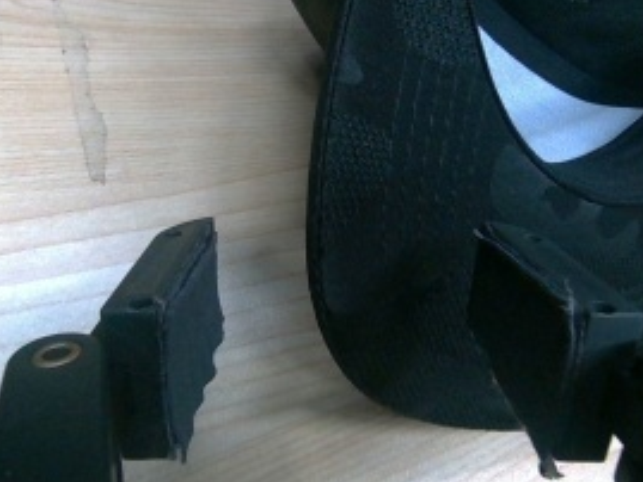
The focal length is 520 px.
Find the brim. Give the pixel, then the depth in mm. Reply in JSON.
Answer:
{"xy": [414, 254], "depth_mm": 115}

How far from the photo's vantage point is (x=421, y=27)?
10.4cm

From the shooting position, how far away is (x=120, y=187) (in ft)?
0.554

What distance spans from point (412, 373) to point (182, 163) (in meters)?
0.107

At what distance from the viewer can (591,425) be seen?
0.250 feet

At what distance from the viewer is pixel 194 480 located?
13.3cm

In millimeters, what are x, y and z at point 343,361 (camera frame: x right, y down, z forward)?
(4, 26, 110)

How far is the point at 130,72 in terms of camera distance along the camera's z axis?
0.635 feet

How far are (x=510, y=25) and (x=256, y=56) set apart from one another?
0.112 metres

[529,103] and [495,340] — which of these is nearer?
[495,340]

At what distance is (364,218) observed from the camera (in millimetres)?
107

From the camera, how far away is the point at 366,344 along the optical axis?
4.49 inches

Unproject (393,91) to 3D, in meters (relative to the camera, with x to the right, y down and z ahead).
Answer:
(0.014, -0.030, 0.105)

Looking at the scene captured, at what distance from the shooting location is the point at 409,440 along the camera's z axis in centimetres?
15.2

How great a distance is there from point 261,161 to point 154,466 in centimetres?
10.7

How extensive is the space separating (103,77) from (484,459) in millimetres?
184

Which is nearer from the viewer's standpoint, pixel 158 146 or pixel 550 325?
pixel 550 325

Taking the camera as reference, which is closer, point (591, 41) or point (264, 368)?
point (264, 368)
